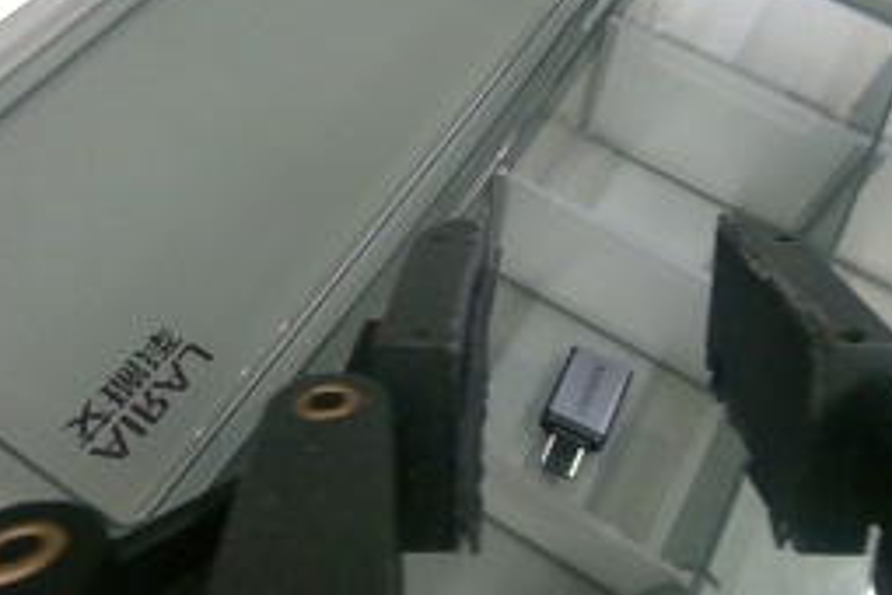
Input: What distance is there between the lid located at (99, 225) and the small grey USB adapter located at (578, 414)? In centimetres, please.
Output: 11.9
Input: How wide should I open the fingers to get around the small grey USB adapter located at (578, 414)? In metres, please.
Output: 0.014
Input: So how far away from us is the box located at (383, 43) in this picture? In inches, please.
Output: 8.3
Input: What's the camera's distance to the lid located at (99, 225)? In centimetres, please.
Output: 17.7
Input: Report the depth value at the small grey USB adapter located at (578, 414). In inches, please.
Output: 6.2
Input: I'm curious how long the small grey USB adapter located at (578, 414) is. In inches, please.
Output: 1.0
